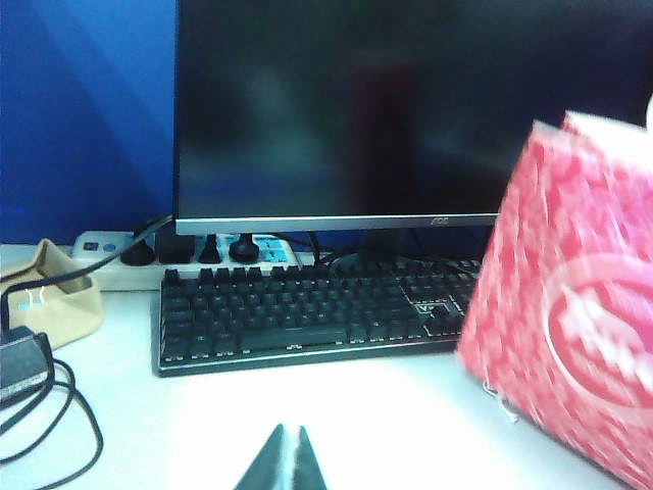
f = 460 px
sensor-to-pixel (615, 112) distance (centimetres): 60.0
depth at pixel (4, 248) (centimetres): 59.7
pixel (219, 135) to pixel (61, 264) straight line (centimetres): 25.7
